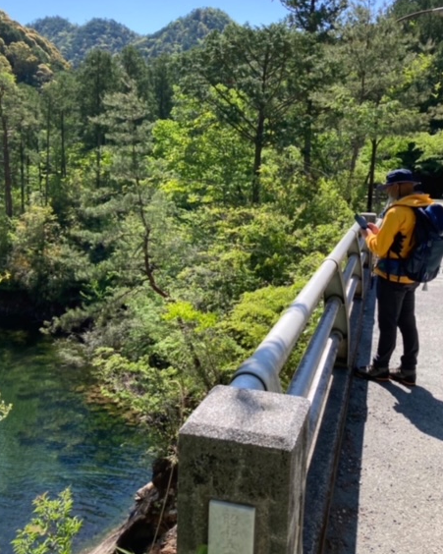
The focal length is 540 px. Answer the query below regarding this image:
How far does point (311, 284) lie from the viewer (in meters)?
2.93

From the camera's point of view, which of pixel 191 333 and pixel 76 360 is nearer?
pixel 191 333

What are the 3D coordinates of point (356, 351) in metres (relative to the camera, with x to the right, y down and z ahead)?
(1.24, 0.68, 4.91)

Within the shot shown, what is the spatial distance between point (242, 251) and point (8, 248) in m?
25.8

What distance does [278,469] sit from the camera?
4.57ft

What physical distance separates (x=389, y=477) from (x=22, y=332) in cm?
2876

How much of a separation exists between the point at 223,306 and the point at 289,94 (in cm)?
1194

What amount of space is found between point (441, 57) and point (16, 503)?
1574 inches

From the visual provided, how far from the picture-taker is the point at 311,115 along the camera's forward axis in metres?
21.3

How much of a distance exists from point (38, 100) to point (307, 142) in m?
29.3

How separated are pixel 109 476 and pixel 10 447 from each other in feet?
12.4

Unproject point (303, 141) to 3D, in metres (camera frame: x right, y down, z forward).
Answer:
(3.20, -5.30, 20.94)

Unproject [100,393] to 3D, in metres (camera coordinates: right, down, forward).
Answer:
(-4.55, 4.38, 20.22)

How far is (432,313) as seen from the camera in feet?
21.4

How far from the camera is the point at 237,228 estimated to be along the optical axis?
12496mm

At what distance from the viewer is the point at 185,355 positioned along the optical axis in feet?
34.0

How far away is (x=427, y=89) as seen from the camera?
19.7 metres

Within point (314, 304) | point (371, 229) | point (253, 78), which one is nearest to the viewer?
point (314, 304)

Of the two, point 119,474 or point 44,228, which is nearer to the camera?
point 119,474

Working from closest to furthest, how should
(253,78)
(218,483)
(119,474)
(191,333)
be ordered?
(218,483), (191,333), (119,474), (253,78)

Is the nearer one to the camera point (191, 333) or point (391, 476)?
point (391, 476)

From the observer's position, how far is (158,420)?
1194 centimetres

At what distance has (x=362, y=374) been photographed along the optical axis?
170 inches
